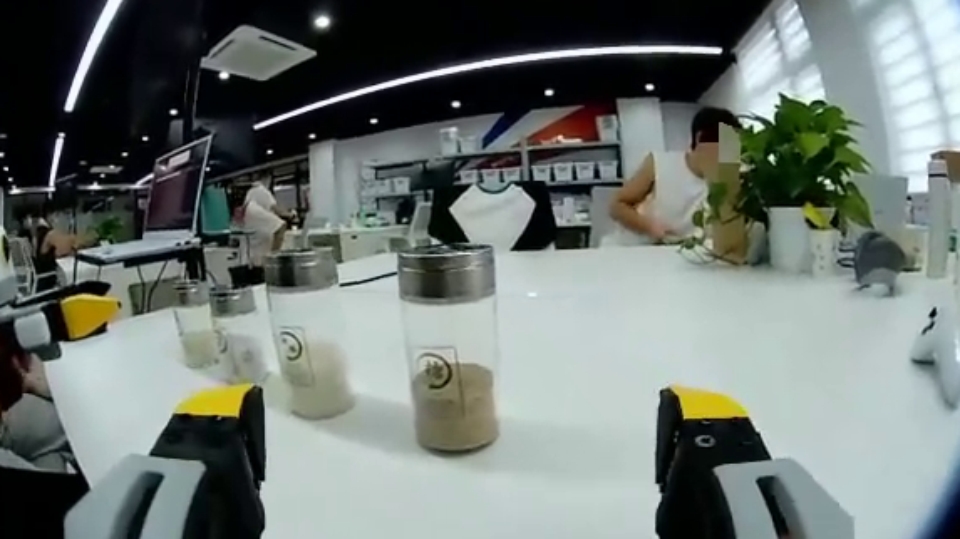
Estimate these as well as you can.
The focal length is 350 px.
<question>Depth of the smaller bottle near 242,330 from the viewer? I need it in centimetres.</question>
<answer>Around 25.6 centimetres.</answer>
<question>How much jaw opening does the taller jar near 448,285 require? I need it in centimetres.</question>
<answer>Somewhere near 4.9 centimetres.</answer>
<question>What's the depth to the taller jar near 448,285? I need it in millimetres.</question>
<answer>173 millimetres.</answer>
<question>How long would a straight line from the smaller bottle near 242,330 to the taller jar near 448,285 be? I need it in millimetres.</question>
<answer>Around 209 millimetres, point to point.</answer>
